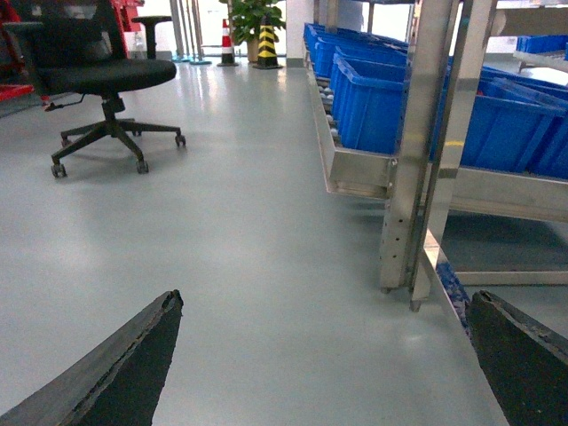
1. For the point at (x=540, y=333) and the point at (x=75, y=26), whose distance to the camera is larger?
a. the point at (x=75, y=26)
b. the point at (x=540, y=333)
a.
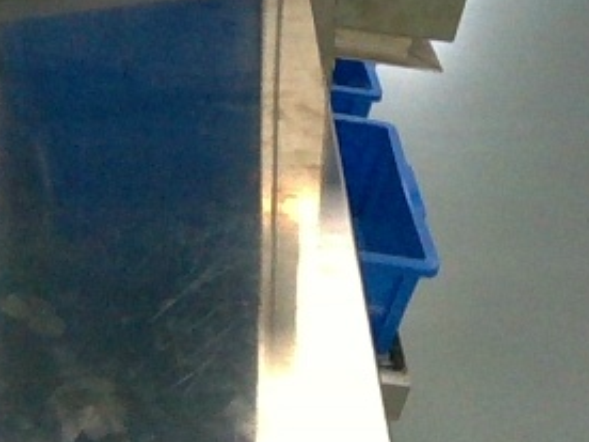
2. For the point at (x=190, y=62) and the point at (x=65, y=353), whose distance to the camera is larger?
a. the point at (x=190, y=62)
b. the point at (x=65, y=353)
a.
